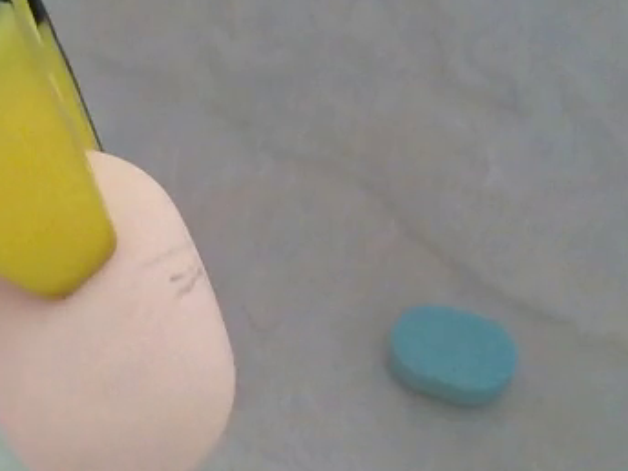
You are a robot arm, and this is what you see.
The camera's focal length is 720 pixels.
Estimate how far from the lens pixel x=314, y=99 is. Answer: 0.486 meters
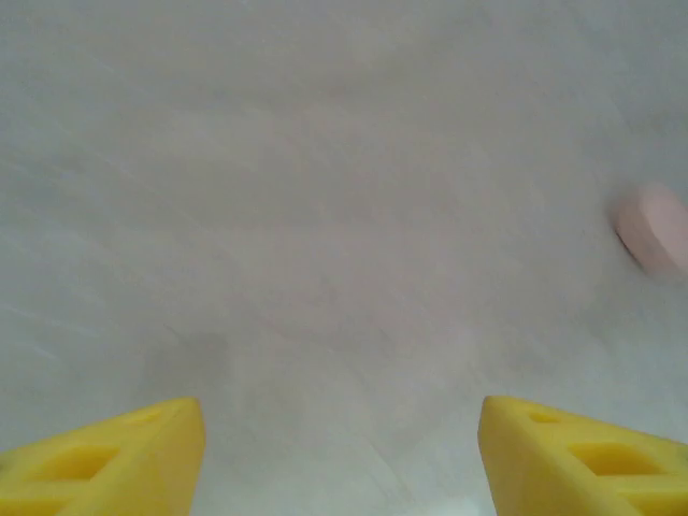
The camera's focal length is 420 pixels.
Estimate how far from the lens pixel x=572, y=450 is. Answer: 0.068 meters
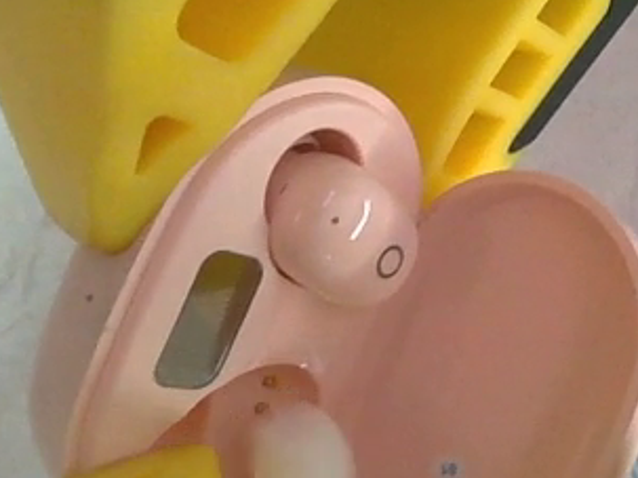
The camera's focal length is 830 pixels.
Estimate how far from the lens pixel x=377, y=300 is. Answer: 0.099 meters
